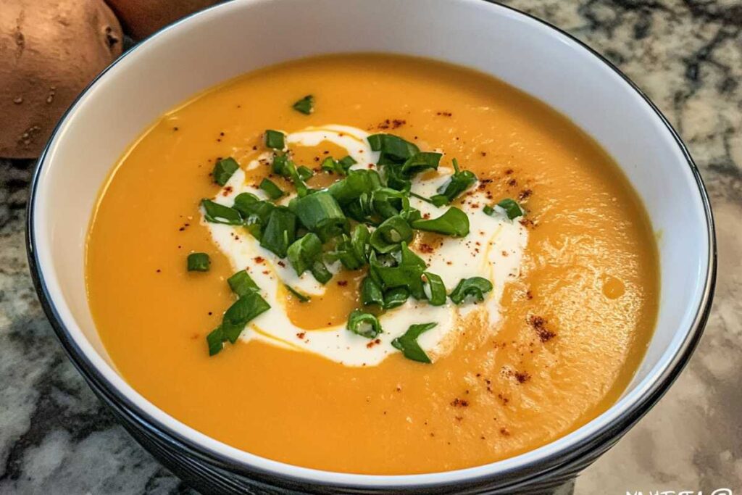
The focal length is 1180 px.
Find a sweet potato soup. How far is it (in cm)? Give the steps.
Pixel: (372, 268)
Opposite edges: (87, 250), (656, 285)
Apparent size = √((656 − 87)² + (285 − 250)²) = 570 px
Actual size ≈ 12.7 cm
Distance from the camera = focal length × actual size ÷ apparent size = 1180 × 12.7 ÷ 570 = 26.3 cm
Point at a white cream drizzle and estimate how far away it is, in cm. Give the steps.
Pixel: (443, 260)
Opposite edges: (230, 260), (519, 272)
Apparent size = √((519 − 230)² + (272 − 260)²) = 289 px
Actual size ≈ 6.5 cm
Distance from the camera = focal length × actual size ÷ apparent size = 1180 × 6.5 ÷ 289 = 26.5 cm
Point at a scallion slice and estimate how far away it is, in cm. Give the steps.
Pixel: (445, 223)
Opposite edges: (411, 225), (468, 222)
Apparent size = √((468 − 411)² + (225 − 222)²) = 57 px
Actual size ≈ 1.3 cm
Distance from the camera = focal length × actual size ÷ apparent size = 1180 × 1.3 ÷ 57 = 26.9 cm
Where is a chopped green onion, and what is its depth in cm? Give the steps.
Pixel: (319, 214)
Opposite edges: (295, 197), (345, 230)
Apparent size = √((345 − 295)² + (230 − 197)²) = 60 px
Actual size ≈ 1.3 cm
Distance from the camera = focal length × actual size ÷ apparent size = 1180 × 1.3 ÷ 60 = 25.6 cm
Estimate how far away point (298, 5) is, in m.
0.299
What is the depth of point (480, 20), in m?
0.298
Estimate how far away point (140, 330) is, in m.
0.255
